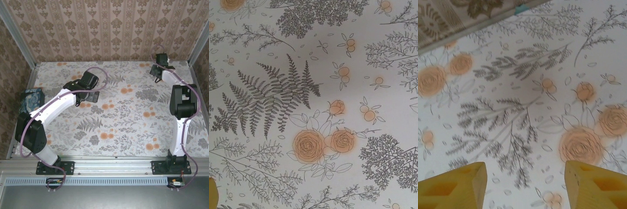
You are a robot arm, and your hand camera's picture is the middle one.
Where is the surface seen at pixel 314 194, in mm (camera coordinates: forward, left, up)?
(242, -1, -106)

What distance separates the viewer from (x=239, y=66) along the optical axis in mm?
288

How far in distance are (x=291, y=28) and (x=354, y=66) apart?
99 mm

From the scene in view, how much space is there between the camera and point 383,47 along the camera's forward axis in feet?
0.808

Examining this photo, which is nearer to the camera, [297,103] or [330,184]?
[330,184]

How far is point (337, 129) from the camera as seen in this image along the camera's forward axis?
0.246 metres

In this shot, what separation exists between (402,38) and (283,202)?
24.1 centimetres

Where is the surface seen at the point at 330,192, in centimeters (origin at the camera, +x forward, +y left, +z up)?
(23.8, -2.0, -10.2)

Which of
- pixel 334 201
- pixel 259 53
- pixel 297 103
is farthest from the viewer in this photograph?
pixel 259 53

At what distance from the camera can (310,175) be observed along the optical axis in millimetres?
246

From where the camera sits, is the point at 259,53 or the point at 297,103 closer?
the point at 297,103

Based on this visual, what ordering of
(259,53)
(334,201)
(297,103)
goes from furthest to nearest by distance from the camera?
(259,53)
(297,103)
(334,201)

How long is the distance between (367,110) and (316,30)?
12.1 centimetres

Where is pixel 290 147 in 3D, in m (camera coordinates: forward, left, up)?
(0.256, 0.028, -0.053)

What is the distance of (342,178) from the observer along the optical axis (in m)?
0.237

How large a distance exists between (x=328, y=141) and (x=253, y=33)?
178 mm

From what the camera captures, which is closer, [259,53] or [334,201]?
[334,201]

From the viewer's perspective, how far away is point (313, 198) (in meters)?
0.242

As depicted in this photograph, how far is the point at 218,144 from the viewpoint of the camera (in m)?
0.280

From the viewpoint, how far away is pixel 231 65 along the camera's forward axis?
0.955 ft

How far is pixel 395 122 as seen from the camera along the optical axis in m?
0.232

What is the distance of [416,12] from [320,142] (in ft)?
0.623

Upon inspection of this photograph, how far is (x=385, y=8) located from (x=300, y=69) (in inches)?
5.01
